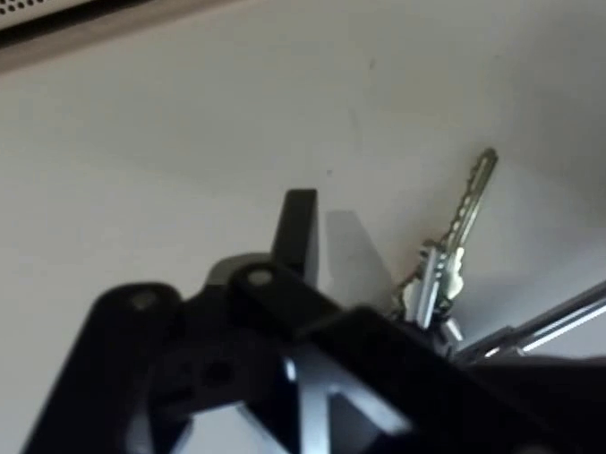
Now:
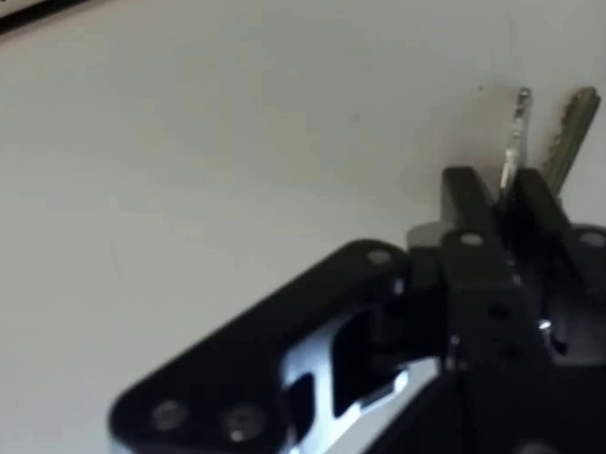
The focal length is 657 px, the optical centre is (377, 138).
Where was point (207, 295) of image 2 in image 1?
hidden
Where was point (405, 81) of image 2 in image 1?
[260, 164]
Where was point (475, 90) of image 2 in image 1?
[324, 174]
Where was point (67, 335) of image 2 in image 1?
out of view
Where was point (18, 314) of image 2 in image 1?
out of view
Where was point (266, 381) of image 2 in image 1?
on the gripper
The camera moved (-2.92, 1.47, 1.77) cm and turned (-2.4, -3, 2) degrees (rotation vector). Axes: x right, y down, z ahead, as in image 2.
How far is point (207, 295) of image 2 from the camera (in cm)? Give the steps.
Match in image 1: hidden, so can't triangulate
Depth ≈ 19.2 cm
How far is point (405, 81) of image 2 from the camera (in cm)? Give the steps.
Match in image 1: (260, 164)
Lens distortion: small
Without the rotation = (260, 164) rotated by (2.4, 3, -2) degrees = (296, 140)
Disparity in x = 296 - 405 = -109 px
Pixels from centre = 296 - 377 = -81 px
Depth = (focal length × move right - pixels from centre × move ahead) / disparity = (657 × (-2.92) - (-81) × 1.77) / (-109) = (-1918.44 - (-143.37)) / (-109) = -1775.07 / (-109) = 16.3 cm
